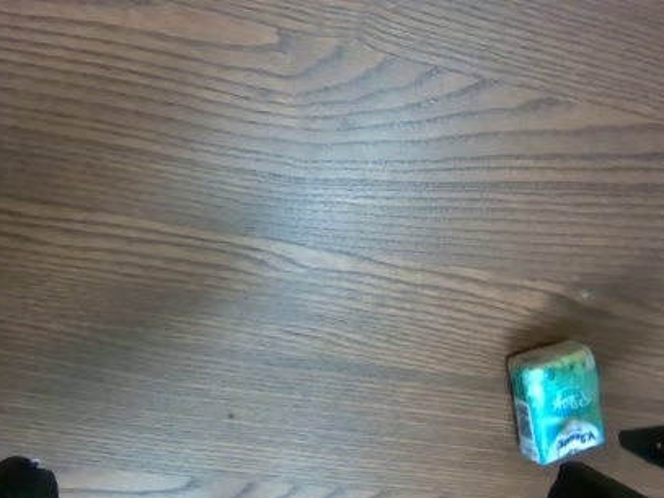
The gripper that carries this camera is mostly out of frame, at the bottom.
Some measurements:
Prompt: How far sideways must you move the gripper to be aligned with the black barcode at pixel (521, 405)?
Response: Right: 0.154 metres.

Prompt: L/R offset to the small teal packet at pixel (553, 374) from the tips?
Response: Right: 0.169 metres.

Prompt: From the tips of the fingers, how far forward along the approach axis is the black barcode at pixel (521, 405)?
Response: Around 0.223 metres.

